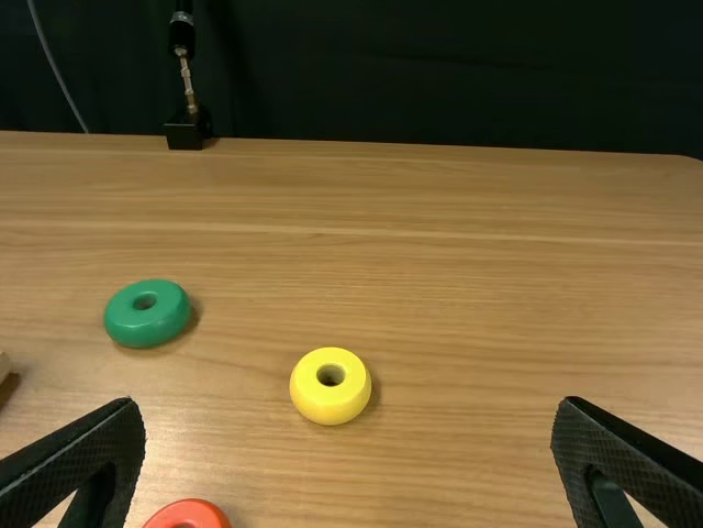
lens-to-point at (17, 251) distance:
38 centimeters.
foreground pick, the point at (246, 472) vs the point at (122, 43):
The point at (246, 472).
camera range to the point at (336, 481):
22 centimeters.
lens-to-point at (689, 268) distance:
38 centimeters.
